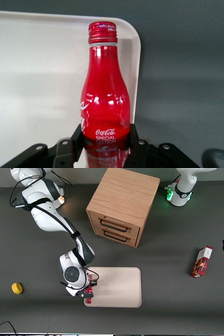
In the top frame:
Find the distance between the surface at (109, 130) and the tray at (42, 69). In cm, please. 12.8 cm
quick q: the surface at (146, 64) farther from cam than the surface at (26, 158)? (Y/N) Y
Could you estimate how far the surface at (109, 130) is from the camera (cm)? 11.9 cm
Can you tell me whether the surface at (154, 155) or the surface at (169, 82) is closer to the camera? the surface at (154, 155)
